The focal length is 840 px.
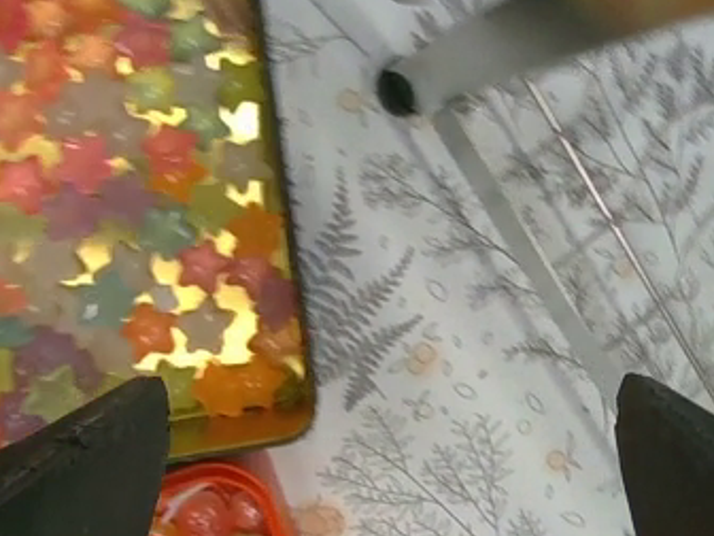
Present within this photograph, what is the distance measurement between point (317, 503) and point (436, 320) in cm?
9.1

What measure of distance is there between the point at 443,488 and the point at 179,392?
0.12 meters

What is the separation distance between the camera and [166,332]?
31.9 centimetres

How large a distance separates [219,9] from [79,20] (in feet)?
0.16

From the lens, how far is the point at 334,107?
0.33 m

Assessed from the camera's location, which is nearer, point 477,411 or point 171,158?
point 171,158

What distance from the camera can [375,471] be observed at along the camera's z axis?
348 millimetres

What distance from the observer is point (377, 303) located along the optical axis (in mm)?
339

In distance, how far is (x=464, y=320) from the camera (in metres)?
0.34

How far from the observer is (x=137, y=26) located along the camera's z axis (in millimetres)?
303

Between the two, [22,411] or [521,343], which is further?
[521,343]

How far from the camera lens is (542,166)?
0.34 metres

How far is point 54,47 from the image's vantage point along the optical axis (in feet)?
0.98

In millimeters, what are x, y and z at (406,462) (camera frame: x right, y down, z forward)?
(21, 82, 349)

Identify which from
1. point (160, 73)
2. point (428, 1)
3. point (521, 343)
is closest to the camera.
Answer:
point (160, 73)

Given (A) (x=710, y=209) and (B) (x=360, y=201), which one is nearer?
(B) (x=360, y=201)

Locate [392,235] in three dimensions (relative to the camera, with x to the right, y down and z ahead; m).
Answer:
(0.014, -0.013, 0.336)

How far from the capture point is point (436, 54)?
0.25 m

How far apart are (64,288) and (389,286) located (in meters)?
0.12

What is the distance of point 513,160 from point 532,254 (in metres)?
0.04

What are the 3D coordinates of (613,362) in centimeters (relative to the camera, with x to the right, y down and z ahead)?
(11.2, 4.1, 35.7)

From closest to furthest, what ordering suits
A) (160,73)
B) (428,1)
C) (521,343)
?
(160,73)
(428,1)
(521,343)

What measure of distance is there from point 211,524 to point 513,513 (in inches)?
5.08
